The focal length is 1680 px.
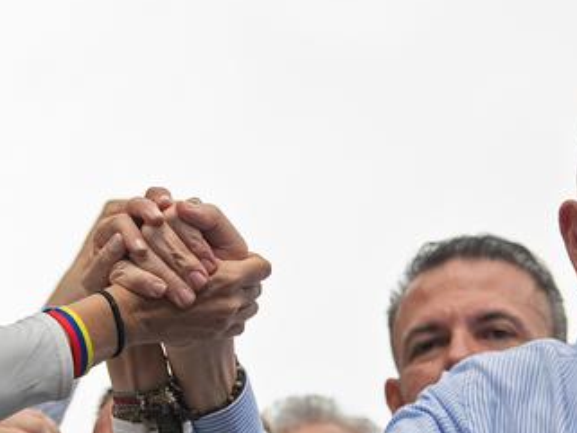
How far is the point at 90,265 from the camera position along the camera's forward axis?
3.77 m

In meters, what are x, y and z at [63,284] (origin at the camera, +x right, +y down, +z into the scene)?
(-0.54, 0.16, 4.02)

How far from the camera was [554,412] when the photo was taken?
3.85m

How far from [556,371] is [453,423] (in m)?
0.27

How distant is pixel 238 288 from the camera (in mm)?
3595

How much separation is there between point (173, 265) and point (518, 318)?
6.38 ft

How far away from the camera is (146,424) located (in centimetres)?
349

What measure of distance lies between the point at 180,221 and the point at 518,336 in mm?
1783

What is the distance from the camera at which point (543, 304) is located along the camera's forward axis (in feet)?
17.6

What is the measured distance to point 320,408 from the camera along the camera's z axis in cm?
632

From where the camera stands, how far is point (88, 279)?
376 cm

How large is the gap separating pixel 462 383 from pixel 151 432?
0.89 metres

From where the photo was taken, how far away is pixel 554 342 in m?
4.12

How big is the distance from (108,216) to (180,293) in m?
0.51

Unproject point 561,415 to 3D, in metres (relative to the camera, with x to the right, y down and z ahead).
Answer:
(0.62, 0.45, 3.83)

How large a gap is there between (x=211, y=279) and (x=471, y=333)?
5.90 ft

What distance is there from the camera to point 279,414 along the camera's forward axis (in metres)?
6.42

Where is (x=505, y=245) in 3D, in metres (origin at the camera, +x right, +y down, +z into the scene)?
(0.70, 0.09, 5.47)
